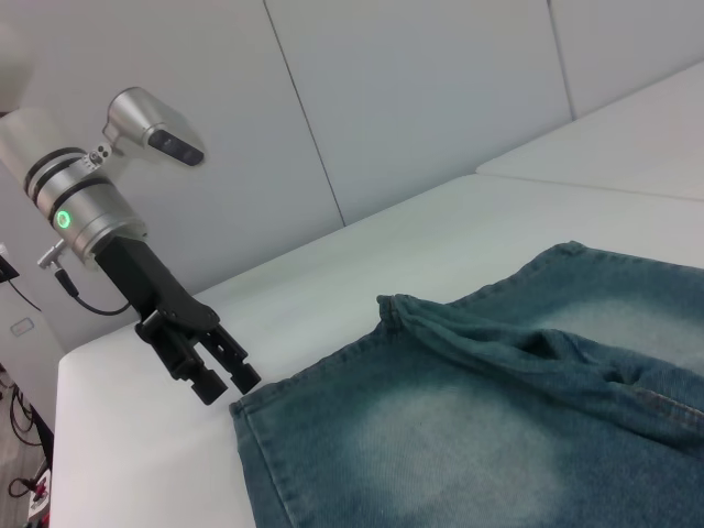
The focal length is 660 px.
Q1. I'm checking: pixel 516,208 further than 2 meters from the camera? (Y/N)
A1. N

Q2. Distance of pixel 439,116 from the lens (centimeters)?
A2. 93.4 centimeters

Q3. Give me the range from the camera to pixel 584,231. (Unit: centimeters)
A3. 62.4 centimeters

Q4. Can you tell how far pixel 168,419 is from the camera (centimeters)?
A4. 56.0 centimeters

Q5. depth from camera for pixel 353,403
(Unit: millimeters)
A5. 475 millimeters

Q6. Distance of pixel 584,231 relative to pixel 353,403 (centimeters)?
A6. 29.2 centimeters

